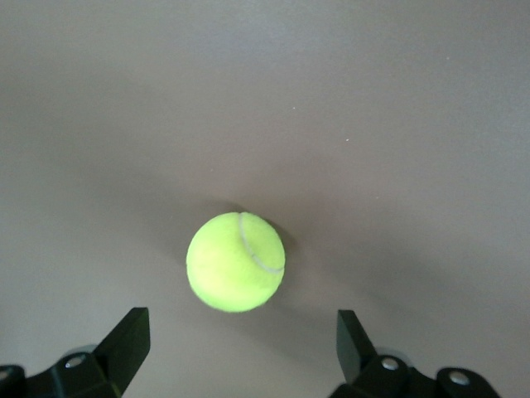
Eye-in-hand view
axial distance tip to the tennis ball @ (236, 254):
24 mm.
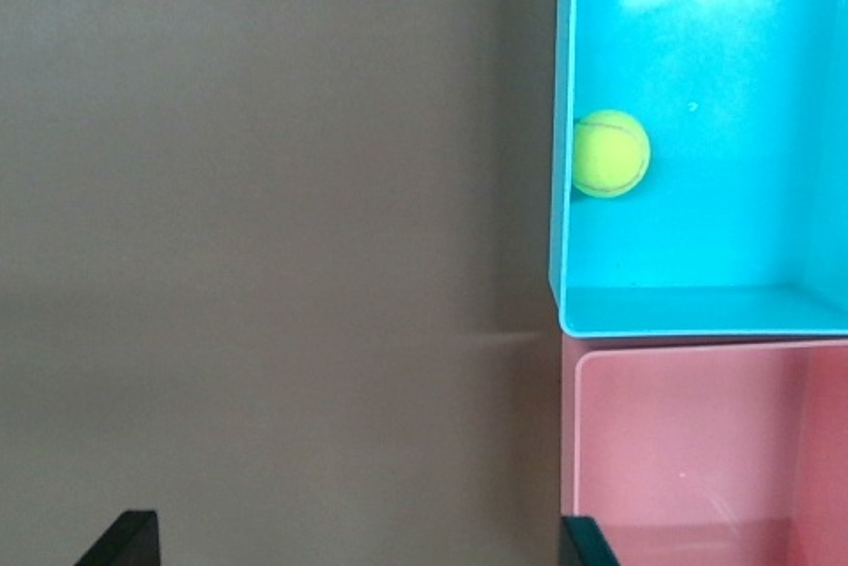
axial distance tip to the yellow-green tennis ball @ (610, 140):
381 mm.
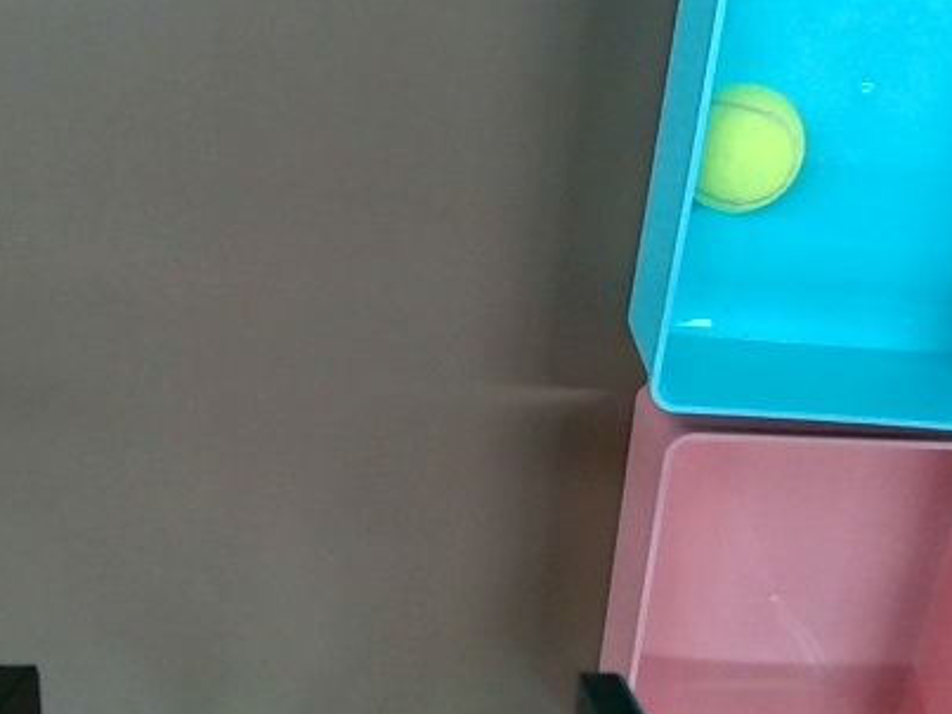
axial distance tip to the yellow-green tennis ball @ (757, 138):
335 mm.
